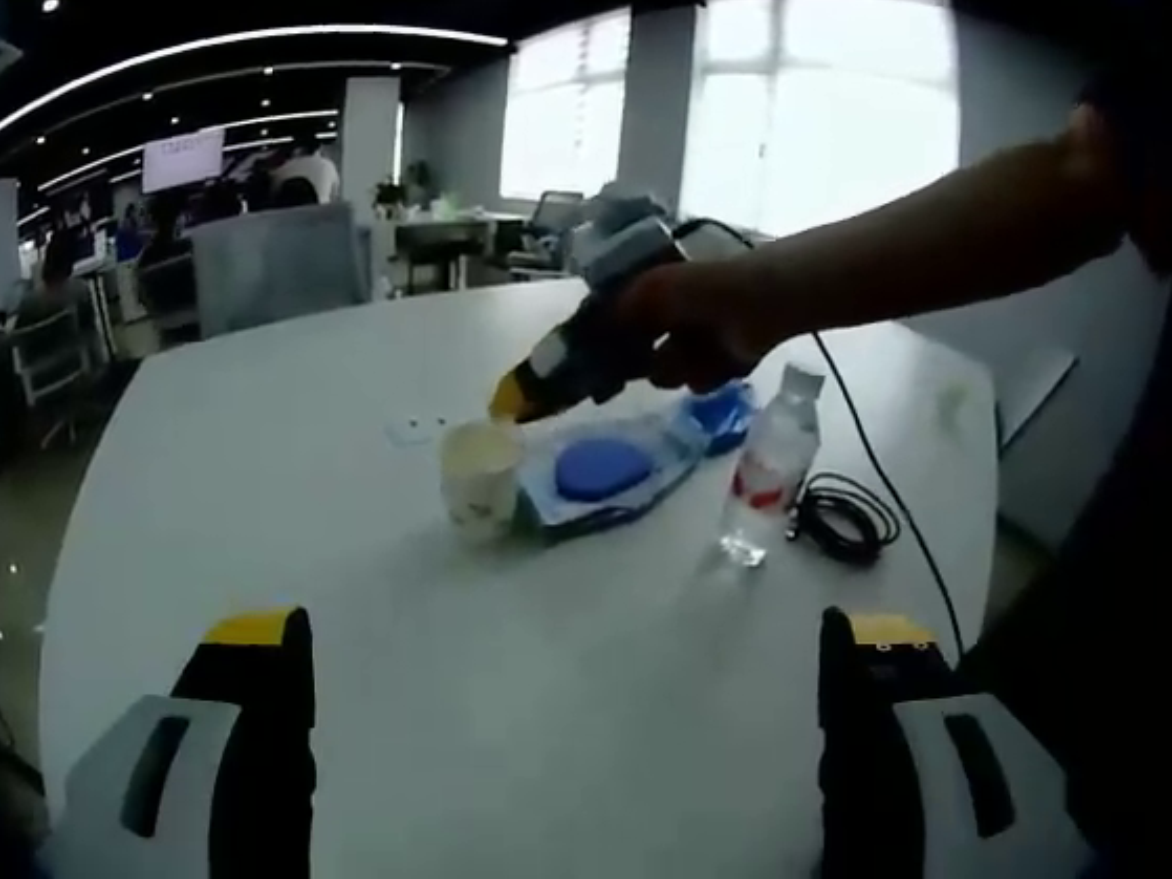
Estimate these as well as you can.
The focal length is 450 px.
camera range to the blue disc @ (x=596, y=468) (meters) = 0.41
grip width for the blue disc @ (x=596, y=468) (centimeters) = 9
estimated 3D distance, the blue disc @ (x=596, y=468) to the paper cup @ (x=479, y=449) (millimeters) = 136
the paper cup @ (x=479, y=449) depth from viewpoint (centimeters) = 31
